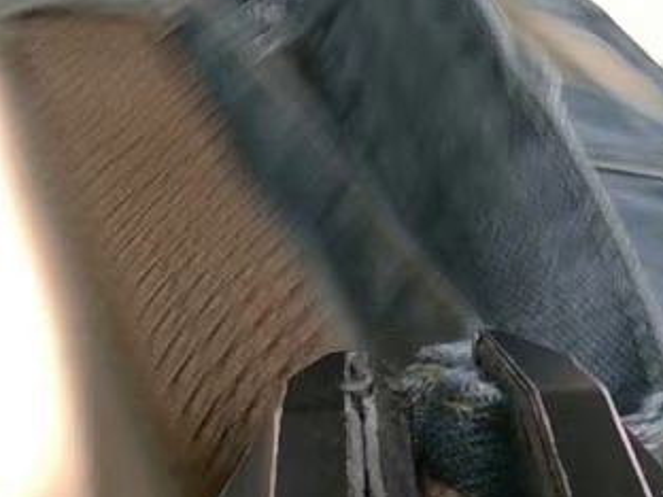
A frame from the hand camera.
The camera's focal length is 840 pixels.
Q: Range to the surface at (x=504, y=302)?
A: around 12.5 cm
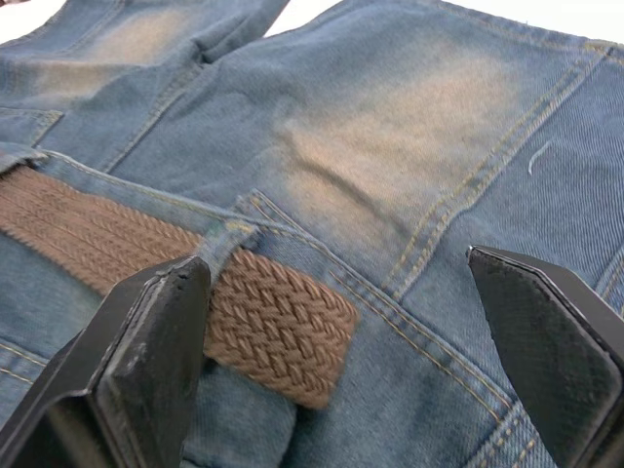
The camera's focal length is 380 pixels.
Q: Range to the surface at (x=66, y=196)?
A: around 15.9 cm
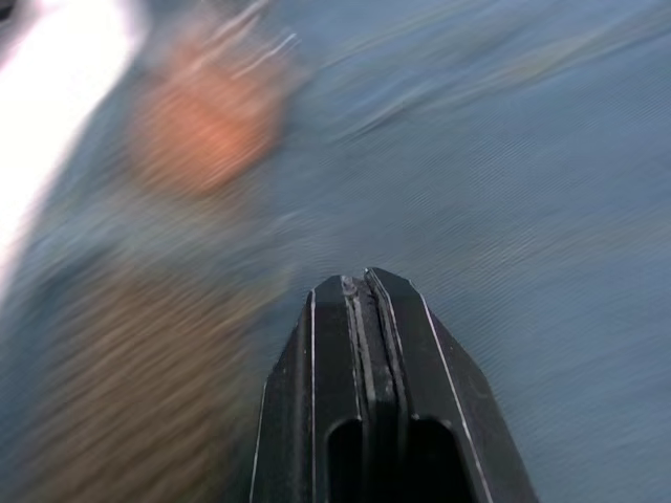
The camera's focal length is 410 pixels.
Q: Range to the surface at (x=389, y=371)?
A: around 6.3 cm
